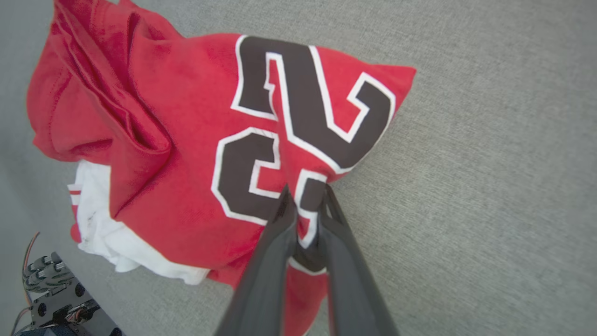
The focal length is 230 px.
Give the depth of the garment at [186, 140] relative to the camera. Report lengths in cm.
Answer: The garment at [186, 140] lies at roughly 11.7 cm from the camera.
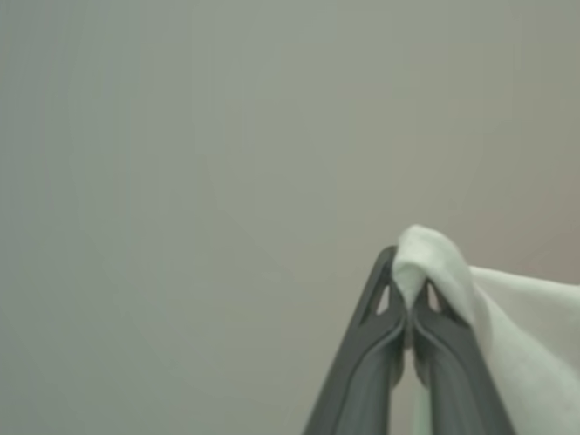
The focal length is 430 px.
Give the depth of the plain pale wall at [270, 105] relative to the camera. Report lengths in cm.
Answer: The plain pale wall at [270, 105] lies at roughly 39.7 cm from the camera.
